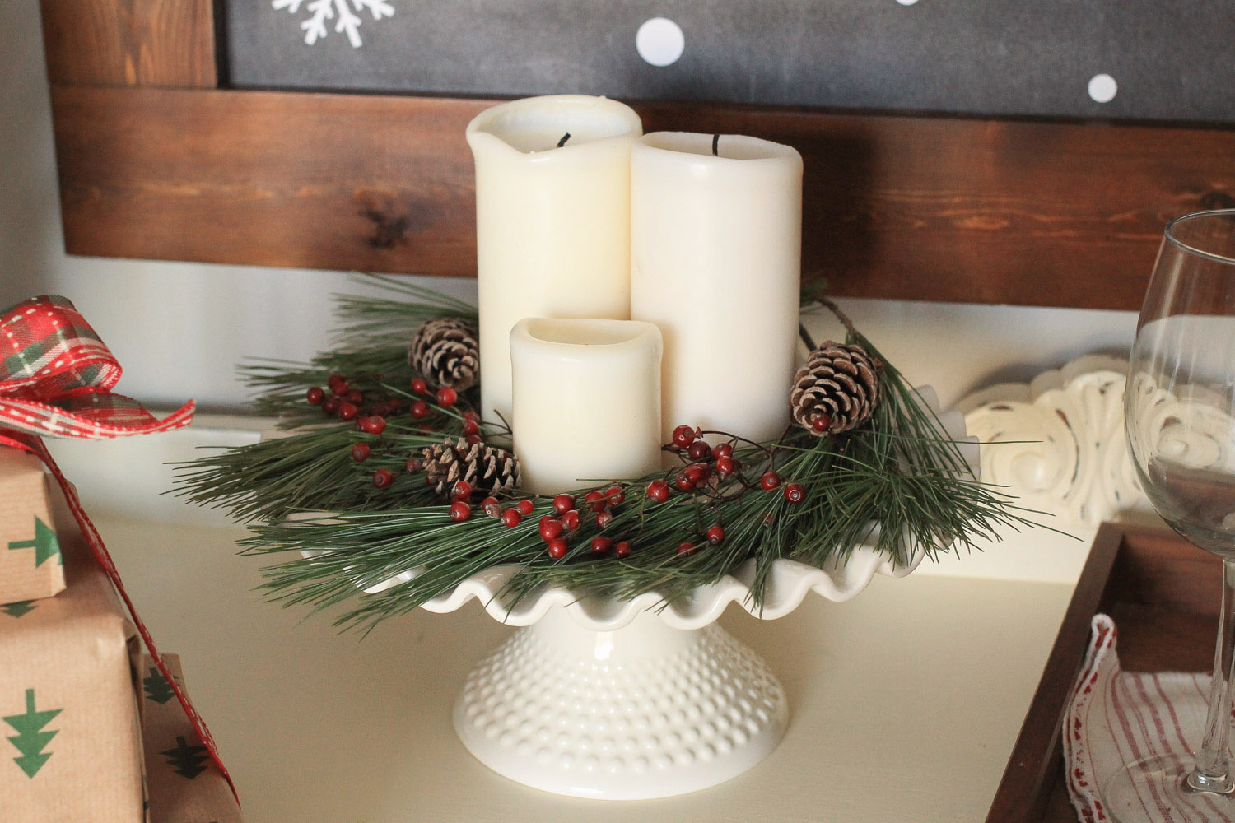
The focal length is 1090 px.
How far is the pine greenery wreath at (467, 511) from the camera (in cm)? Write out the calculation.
Endpoints: (176, 490), (961, 452)
Actual span: about 33.9 cm
Span in the image = sqrt((961 - 176)^2 + (490 - 452)^2) = 786 px
Depth = focal length * actual span / span in the image = 1090 * 33.9 / 786 = 47.0 cm
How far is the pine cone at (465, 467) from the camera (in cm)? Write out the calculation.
Endpoints: (423, 465), (517, 465)
Actual span: about 4.2 cm
Span in the image = 517 - 423 = 94 px
Depth = focal length * actual span / span in the image = 1090 * 4.2 / 94 = 48.7 cm
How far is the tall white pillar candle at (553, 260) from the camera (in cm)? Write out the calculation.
Endpoints: (492, 106), (509, 422)
Actual span: about 15.1 cm
Span in the image = sqrt((509 - 492)^2 + (422 - 106)^2) = 316 px
Depth = focal length * actual span / span in the image = 1090 * 15.1 / 316 = 52.1 cm
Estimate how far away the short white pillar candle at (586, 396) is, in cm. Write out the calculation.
Endpoints: (583, 318), (583, 491)
Actual span: about 7.6 cm
Span in the image = 491 - 318 = 173 px
Depth = focal length * actual span / span in the image = 1090 * 7.6 / 173 = 47.9 cm
